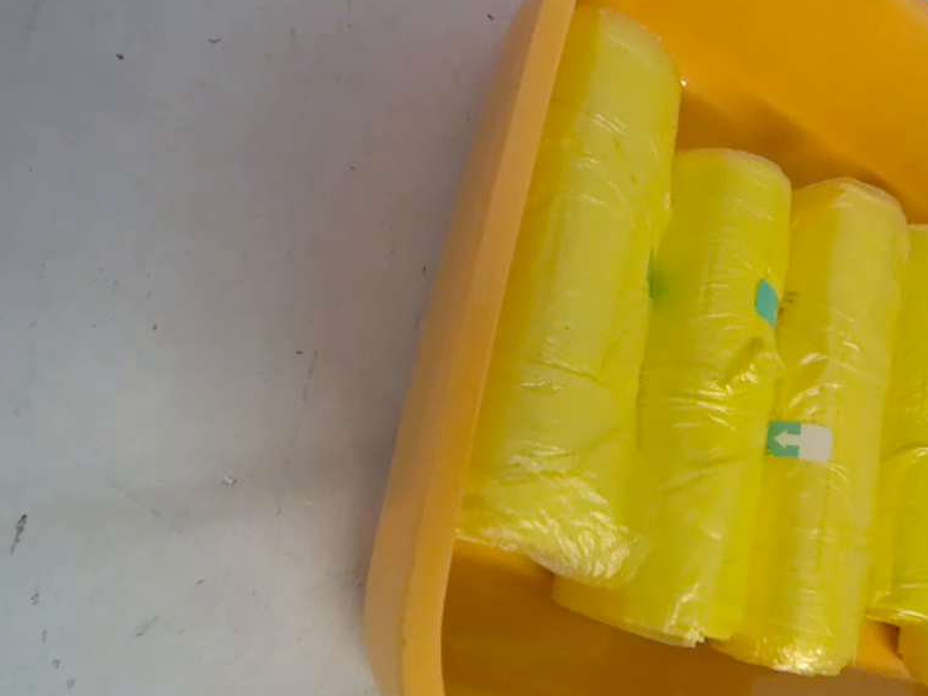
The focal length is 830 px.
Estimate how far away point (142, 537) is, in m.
0.191
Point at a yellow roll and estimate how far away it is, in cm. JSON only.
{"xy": [708, 375], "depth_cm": 22.3}
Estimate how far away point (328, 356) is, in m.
0.219
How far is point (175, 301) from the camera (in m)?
0.201
